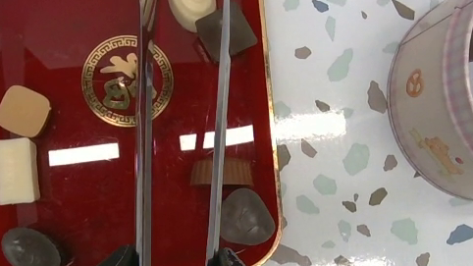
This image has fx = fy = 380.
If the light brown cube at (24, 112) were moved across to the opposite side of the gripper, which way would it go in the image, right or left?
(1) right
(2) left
(1)
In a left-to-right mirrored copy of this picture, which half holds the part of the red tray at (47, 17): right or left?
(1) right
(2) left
(1)
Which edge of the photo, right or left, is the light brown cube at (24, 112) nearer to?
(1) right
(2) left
(2)
